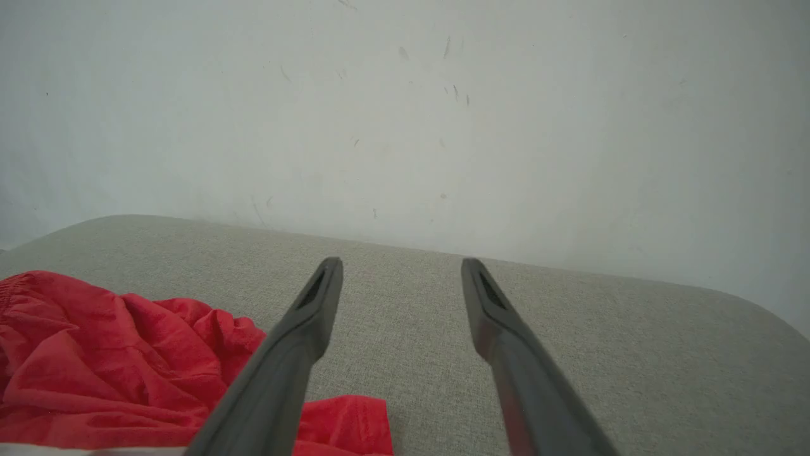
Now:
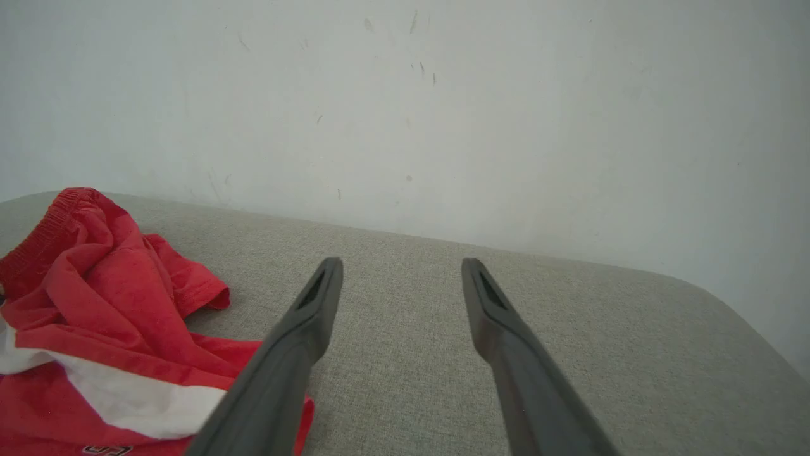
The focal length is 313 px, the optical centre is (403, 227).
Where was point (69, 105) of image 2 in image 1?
[126, 136]
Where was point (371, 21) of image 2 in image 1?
[405, 49]
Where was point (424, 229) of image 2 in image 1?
[459, 246]
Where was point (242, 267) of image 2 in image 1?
[292, 287]
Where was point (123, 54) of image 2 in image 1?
[175, 89]
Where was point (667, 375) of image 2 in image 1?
[726, 397]
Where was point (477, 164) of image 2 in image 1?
[512, 181]
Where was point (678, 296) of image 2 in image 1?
[732, 313]
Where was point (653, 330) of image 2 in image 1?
[708, 350]
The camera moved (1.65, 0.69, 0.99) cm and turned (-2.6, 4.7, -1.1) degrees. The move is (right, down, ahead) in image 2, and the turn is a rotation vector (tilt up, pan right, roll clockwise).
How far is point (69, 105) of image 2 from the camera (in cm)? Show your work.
Match in image 1: (126, 136)
Lens distortion: too large to triangulate
Depth by eye ≈ 58.9 cm
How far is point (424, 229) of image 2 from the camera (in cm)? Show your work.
Match in image 1: (459, 246)
Lens distortion: small
Without the rotation = (459, 246) rotated by (2.6, -4.7, 1.1) degrees = (433, 232)
Shift in x = 433 − 424 = 9 px, too small to triangulate
Depth by eye ≈ 57.3 cm
